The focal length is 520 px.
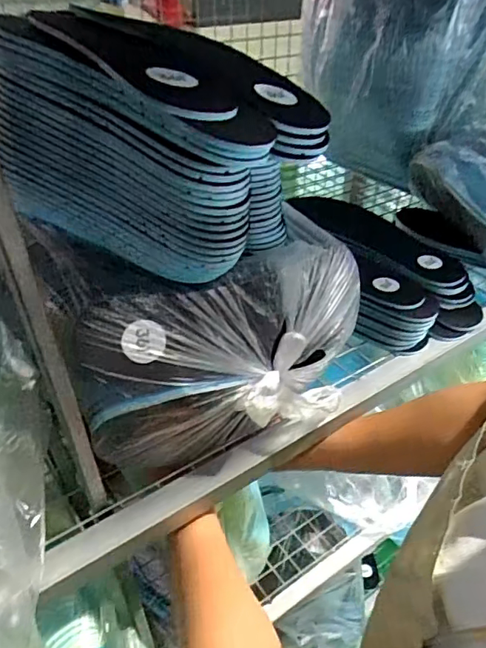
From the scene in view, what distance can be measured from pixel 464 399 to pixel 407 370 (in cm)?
9.4

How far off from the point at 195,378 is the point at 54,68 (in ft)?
0.64

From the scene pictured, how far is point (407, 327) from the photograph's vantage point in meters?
0.50

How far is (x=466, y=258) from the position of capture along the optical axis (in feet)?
2.04

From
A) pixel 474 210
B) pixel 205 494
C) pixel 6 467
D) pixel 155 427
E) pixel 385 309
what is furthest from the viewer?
pixel 474 210

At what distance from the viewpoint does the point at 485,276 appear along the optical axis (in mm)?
621

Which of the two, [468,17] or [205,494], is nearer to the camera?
[205,494]

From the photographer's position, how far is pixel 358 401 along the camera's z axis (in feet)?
1.53

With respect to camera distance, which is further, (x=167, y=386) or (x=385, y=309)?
(x=385, y=309)

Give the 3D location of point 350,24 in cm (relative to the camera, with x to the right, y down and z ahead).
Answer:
(15.3, -41.6, 75.3)

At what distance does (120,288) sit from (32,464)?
0.392 ft

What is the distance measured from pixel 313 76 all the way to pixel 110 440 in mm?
691

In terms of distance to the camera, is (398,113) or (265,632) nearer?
(265,632)

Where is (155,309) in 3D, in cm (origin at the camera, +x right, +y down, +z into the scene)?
(-5.3, -0.8, 33.2)

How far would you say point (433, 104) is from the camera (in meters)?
0.75

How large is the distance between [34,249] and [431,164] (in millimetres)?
507

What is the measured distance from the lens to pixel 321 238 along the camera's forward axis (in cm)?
42.9

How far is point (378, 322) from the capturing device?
500 mm

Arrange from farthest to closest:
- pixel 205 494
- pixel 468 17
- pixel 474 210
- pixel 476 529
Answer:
pixel 468 17 > pixel 474 210 > pixel 205 494 > pixel 476 529

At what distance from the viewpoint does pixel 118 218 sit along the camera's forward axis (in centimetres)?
33.8

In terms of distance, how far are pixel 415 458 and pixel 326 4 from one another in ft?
2.19

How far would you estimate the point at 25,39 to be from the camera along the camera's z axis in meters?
0.32

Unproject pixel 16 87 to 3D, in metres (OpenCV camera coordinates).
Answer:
(-0.136, -0.142, 0.344)
